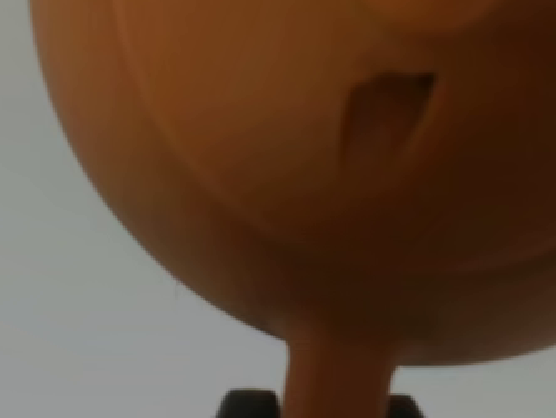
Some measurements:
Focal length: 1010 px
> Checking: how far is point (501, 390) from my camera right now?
0.367 m
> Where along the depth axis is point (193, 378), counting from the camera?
0.375 m
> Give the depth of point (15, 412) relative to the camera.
0.376 m
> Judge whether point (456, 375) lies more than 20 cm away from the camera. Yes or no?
yes
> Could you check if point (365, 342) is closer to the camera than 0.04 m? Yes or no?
no
